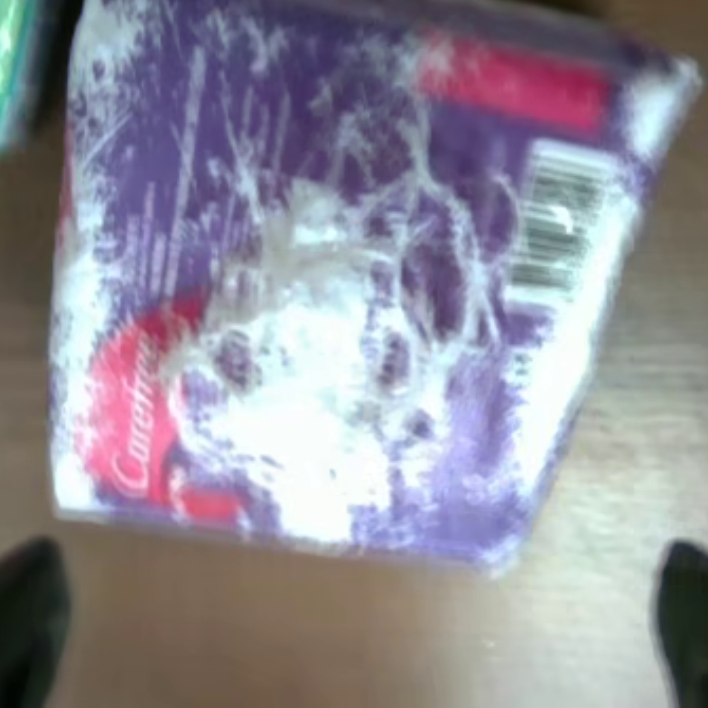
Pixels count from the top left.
distance, fingertips to the crinkled purple packet located at (366,140) (cm) ... 7.8
